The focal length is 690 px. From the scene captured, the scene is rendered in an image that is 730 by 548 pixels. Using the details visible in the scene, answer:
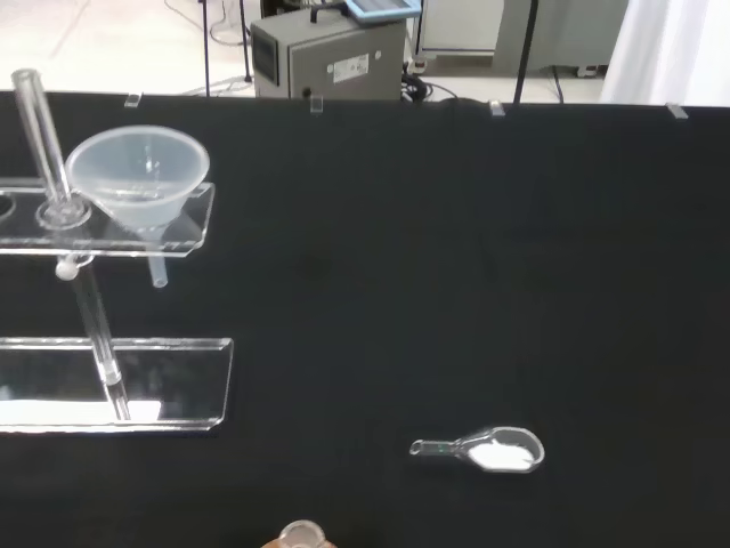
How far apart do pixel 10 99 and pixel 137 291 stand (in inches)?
18.55

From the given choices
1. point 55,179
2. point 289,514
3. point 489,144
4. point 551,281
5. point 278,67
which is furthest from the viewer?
point 278,67

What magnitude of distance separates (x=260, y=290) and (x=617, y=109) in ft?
2.21

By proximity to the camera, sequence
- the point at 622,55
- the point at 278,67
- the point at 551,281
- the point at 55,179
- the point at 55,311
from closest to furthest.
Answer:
the point at 55,179 → the point at 55,311 → the point at 551,281 → the point at 622,55 → the point at 278,67

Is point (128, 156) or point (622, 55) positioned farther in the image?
point (622, 55)

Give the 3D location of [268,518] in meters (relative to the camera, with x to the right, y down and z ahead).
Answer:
(-0.075, 0.183, 0.525)

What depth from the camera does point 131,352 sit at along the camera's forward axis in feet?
2.11

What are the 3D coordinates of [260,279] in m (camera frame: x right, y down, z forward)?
(-0.113, 0.004, 0.732)

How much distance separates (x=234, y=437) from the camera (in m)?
0.58

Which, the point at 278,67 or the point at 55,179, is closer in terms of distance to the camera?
the point at 55,179

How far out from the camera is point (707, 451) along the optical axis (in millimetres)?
599

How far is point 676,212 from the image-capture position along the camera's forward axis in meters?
0.87

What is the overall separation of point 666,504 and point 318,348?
1.054 ft

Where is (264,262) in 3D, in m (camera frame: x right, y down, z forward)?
(-0.113, -0.014, 0.753)

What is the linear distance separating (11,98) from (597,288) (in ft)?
2.71

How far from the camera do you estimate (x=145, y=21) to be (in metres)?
2.88

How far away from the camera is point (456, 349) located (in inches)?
26.38

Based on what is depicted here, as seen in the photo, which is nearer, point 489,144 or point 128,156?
point 128,156

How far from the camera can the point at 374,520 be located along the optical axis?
0.53m

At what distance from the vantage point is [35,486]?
53.3 cm

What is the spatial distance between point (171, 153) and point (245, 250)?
276mm

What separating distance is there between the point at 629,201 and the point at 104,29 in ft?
8.24

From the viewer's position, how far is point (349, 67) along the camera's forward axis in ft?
7.00
